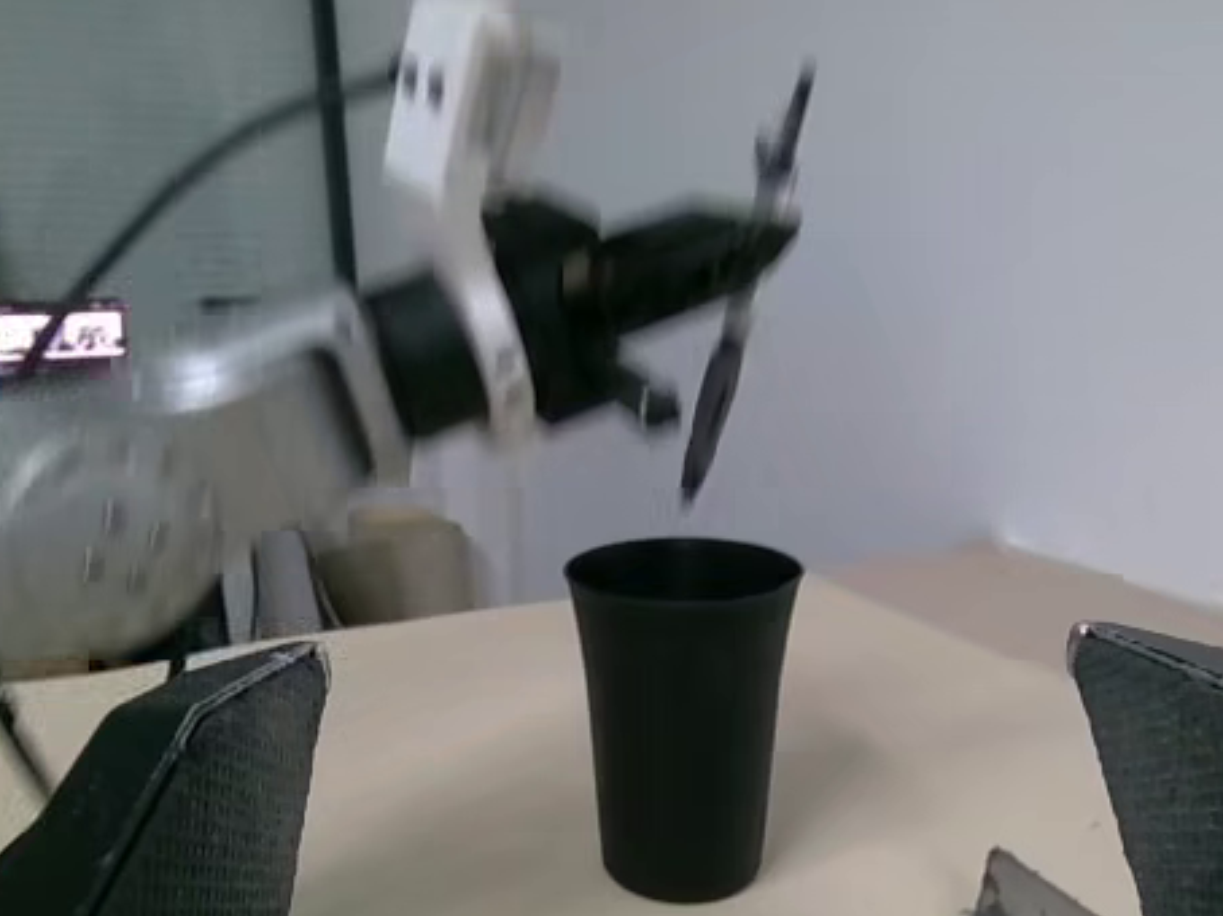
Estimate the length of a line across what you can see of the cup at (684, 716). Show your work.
True size ≈ 13.0 cm
Edges: (684, 540), (684, 901)
Size in pixels = 901 − 540 = 361 px
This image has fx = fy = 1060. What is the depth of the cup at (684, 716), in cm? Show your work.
Depth = focal length × true size / size in pixels = 1060 × 13.0 / 361 = 38.2 cm
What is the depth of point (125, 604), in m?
0.250
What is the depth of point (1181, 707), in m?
0.083
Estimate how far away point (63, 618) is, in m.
0.243
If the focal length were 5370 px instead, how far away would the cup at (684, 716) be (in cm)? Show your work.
Depth = focal length × true size / size in pixels = 5370 × 13.0 / 361 = 193.4 cm
